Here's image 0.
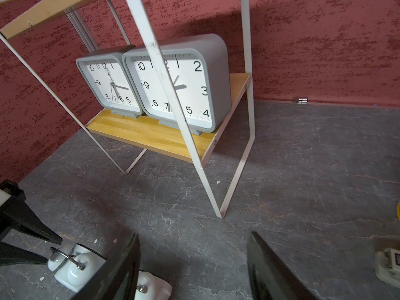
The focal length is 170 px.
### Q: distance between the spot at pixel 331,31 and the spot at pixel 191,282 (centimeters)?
52.7 centimetres

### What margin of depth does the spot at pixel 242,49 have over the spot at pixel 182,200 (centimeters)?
10.3 centimetres

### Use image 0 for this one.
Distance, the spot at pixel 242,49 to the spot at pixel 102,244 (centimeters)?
55.9 centimetres

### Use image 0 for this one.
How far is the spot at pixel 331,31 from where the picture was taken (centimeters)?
36.7 centimetres

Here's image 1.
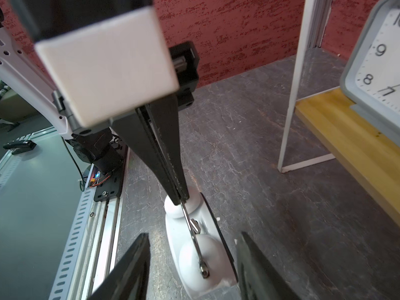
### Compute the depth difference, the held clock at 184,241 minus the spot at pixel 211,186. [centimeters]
-23.7 centimetres

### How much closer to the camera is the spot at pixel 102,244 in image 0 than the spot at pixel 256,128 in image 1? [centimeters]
11.0 centimetres

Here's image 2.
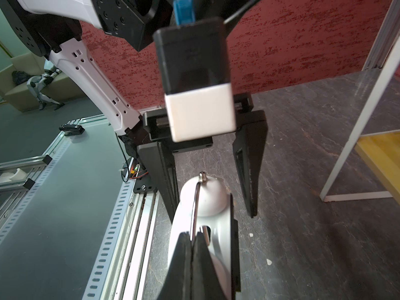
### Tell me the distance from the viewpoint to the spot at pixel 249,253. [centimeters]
32.6 centimetres

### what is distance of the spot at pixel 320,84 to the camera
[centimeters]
59.1 centimetres

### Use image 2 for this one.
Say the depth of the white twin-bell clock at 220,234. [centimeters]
11.3 centimetres

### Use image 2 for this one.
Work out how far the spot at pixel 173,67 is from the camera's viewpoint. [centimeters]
6.8 centimetres

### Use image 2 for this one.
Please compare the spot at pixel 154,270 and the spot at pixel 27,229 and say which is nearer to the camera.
the spot at pixel 154,270

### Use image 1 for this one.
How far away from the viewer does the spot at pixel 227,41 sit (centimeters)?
60.7 centimetres

